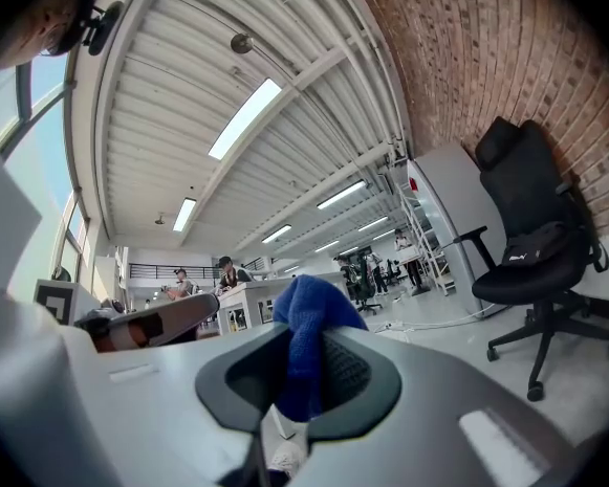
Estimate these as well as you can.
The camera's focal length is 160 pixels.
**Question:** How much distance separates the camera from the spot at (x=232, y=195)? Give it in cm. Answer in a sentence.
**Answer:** The distance between the lens and the spot at (x=232, y=195) is 304 cm.

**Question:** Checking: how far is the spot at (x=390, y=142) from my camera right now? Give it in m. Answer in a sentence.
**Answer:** The spot at (x=390, y=142) lies at roughly 2.13 m from the camera.

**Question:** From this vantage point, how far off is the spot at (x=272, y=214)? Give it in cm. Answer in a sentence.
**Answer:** The spot at (x=272, y=214) is at a depth of 414 cm.

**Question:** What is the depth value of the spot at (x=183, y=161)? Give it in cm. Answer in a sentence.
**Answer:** The camera sees the spot at (x=183, y=161) at a depth of 194 cm.

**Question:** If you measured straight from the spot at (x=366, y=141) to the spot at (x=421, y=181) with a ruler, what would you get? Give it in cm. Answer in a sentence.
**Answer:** Measured in 3D, the distance from the spot at (x=366, y=141) to the spot at (x=421, y=181) is 192 cm.

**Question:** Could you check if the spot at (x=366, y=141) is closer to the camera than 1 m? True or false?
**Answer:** False

